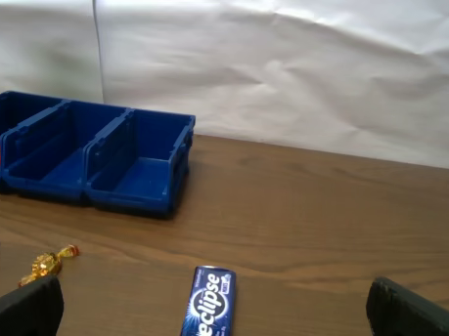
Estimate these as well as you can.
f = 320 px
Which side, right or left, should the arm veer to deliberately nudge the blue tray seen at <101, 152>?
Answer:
left
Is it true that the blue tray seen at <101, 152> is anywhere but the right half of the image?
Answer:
yes
